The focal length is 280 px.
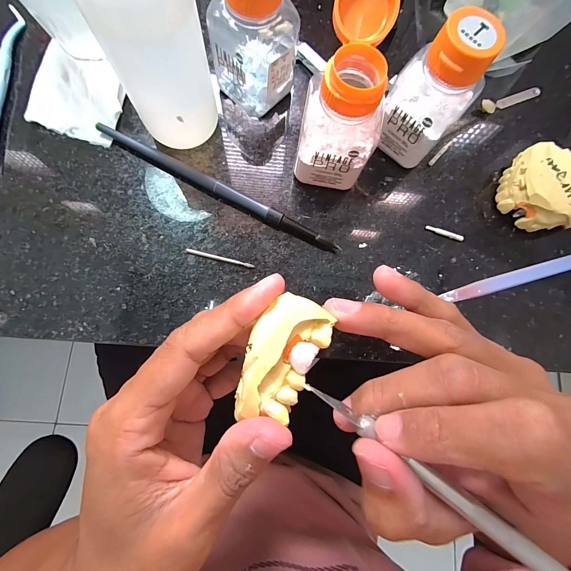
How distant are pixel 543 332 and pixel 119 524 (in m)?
0.249

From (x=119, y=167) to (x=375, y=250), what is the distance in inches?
6.78

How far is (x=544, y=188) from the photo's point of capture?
17.4 cm

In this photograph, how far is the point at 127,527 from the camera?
104 millimetres

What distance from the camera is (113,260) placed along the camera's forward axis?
0.169 meters

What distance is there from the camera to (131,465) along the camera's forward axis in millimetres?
103

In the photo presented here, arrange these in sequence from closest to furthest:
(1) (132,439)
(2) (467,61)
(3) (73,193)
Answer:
(1) (132,439) < (2) (467,61) < (3) (73,193)

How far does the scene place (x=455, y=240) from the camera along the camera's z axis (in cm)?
18.9

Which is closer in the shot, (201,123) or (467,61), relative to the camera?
(467,61)

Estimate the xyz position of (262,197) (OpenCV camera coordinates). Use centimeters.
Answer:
(-1.5, -5.7, 18.4)

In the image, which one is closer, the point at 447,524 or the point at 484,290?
the point at 447,524

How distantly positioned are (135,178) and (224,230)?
0.214 ft

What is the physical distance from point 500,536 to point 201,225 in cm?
19.8

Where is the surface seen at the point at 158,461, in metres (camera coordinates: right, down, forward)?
(-0.050, 0.069, 0.110)

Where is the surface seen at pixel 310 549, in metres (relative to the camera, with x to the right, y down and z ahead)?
(0.023, 0.247, 0.265)

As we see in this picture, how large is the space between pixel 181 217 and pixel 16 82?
145mm

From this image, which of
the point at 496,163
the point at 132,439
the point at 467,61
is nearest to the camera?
the point at 132,439

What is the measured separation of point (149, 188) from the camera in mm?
179

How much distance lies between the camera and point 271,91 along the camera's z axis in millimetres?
177

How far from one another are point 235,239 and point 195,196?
0.038 meters

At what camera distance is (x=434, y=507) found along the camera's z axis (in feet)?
0.343

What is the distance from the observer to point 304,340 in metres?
0.106

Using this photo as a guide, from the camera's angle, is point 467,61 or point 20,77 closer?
point 467,61
